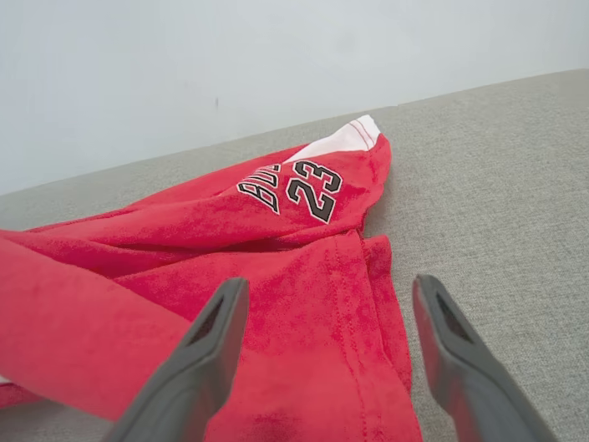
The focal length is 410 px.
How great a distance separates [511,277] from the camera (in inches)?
7.54

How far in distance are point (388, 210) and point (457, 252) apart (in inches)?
2.34

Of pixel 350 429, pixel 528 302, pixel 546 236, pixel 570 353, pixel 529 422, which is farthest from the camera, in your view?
pixel 546 236

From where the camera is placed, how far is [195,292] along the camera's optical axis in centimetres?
20.9

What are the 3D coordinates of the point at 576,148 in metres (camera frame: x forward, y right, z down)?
(0.274, 0.200, -0.053)

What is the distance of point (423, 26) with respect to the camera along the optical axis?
59.0 cm

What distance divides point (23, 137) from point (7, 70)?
97 millimetres

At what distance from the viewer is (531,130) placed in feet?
1.02

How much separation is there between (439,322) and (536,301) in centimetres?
12.2

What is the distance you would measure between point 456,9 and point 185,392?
646 mm

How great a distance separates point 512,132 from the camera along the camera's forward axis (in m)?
0.32

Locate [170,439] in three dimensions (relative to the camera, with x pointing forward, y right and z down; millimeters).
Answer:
(66, -21, 36)

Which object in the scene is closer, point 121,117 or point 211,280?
point 211,280

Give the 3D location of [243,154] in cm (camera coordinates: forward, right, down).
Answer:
(40.5, -4.6, -6.1)

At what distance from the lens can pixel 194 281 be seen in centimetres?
21.4

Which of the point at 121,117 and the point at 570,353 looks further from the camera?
the point at 121,117

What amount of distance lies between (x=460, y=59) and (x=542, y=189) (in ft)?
1.42

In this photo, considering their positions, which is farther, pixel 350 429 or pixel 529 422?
pixel 350 429

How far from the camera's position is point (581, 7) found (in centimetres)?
56.1

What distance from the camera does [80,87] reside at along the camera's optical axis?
654 millimetres

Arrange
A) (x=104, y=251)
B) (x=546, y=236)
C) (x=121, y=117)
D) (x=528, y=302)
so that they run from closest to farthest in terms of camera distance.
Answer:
(x=528, y=302)
(x=546, y=236)
(x=104, y=251)
(x=121, y=117)

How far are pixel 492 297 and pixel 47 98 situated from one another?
2.276 ft

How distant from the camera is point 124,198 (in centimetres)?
38.3
